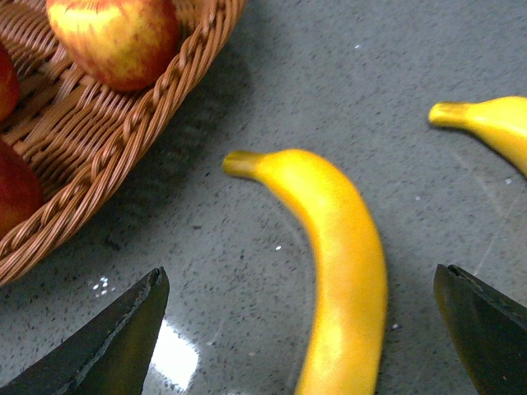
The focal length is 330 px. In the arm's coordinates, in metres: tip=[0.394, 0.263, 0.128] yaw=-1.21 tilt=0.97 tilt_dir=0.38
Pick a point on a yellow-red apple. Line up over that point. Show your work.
Yellow-red apple: pixel (10, 86)
Going straight down, the gripper lands at: (280, 313)
Gap right in the image ≈ -0.163 m
Gap up in the image ≈ 0.121 m
Image right, in the arm's axes = (cos(yaw), sin(yaw)) = (cos(-1.21), sin(-1.21)) = (0.353, -0.936)
Image up, in the arm's axes = (-sin(yaw), cos(yaw)) = (0.936, 0.353)
Move = gap right × image right + gap up × image up = -0.163 × (0.353, -0.936) + 0.121 × (0.936, 0.353) = (0.056, 0.195) m
Target = tip + move = (0.394, 0.263) + (0.056, 0.195) = (0.450, 0.458) m
Distance to move = √(0.056² + 0.195²) = 0.203 m
Lined up to begin with (within 0.02 m)? 0.203 ≥ 0.02, so no
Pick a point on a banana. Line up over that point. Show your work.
Banana: pixel (342, 357)
Going straight down, the gripper lands at: (280, 313)
Gap right in the image ≈ 0.027 m
Gap up in the image ≈ -0.023 m
Image right, in the arm's axes = (cos(yaw), sin(yaw)) = (cos(-1.21), sin(-1.21)) = (0.353, -0.936)
Image up, in the arm's axes = (-sin(yaw), cos(yaw)) = (0.936, 0.353)
Move = gap right × image right + gap up × image up = 0.027 × (0.353, -0.936) + (-0.023) × (0.936, 0.353) = (-0.012, -0.033) m
Target = tip + move = (0.394, 0.263) + (-0.012, -0.033) = (0.382, 0.230) m
Distance to move = √((-0.012)² + (-0.033)²) = 0.035 m
Lined up to begin with (within 0.02 m)? 0.035 ≥ 0.02, so no
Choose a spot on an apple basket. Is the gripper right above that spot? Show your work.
Apple basket: pixel (81, 133)
Going straight down, the gripper lands at: (280, 313)
Gap right in the image ≈ -0.127 m
Gap up in the image ≈ 0.103 m
Image right, in the arm's axes = (cos(yaw), sin(yaw)) = (cos(-1.21), sin(-1.21)) = (0.353, -0.936)
Image up, in the arm's axes = (-sin(yaw), cos(yaw)) = (0.936, 0.353)
Move = gap right × image right + gap up × image up = -0.127 × (0.353, -0.936) + 0.103 × (0.936, 0.353) = (0.052, 0.155) m
Target = tip + move = (0.394, 0.263) + (0.052, 0.155) = (0.446, 0.418) m
Distance to move = √(0.052² + 0.155²) = 0.163 m
Lined up (within 0.02 m)? 0.163 ≥ 0.02, so no
